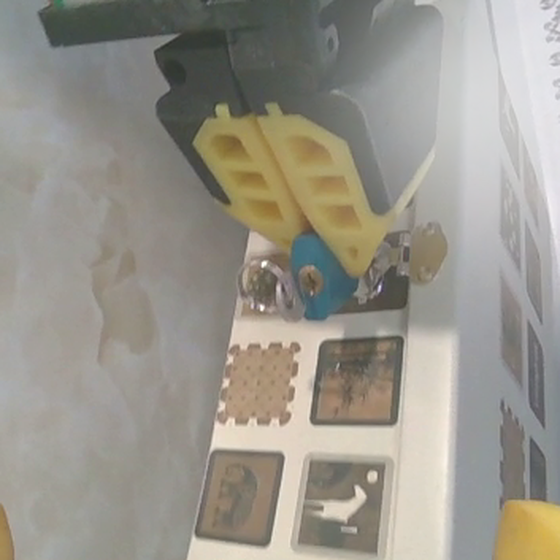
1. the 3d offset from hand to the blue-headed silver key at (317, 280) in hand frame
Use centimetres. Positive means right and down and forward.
1.8, -0.3, 8.5
